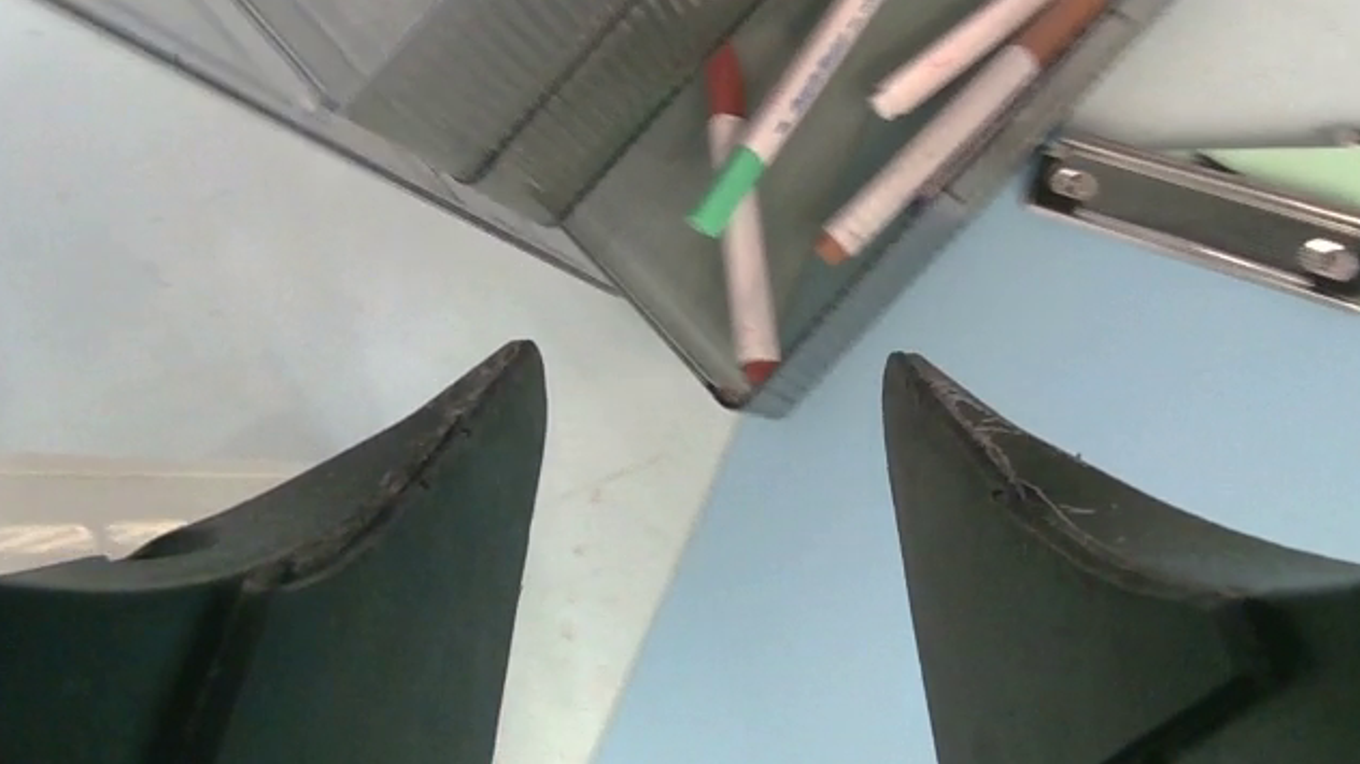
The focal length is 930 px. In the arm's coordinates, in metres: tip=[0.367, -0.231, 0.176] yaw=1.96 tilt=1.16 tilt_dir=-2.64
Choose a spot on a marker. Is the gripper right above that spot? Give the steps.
Marker: pixel (924, 76)
Spot straight below the gripper: (845, 441)
Error right in the picture ≈ 0.034 m
Error up in the picture ≈ 0.116 m
Picture right, in the arm's axes = (cos(yaw), sin(yaw)) = (cos(1.96), sin(1.96)) = (-0.379, 0.925)
Picture up, in the arm's axes = (-sin(yaw), cos(yaw)) = (-0.925, -0.379)
Move = error right × picture right + error up × picture up = 0.034 × (-0.379, 0.925) + 0.116 × (-0.925, -0.379) = (-0.120, -0.013) m
New position = tip + move = (0.367, -0.231) + (-0.120, -0.013) = (0.247, -0.244) m
Distance to move = √((-0.120)² + (-0.013)²) = 0.121 m
Lined up (within 0.02 m)? 0.121 ≥ 0.02, so no
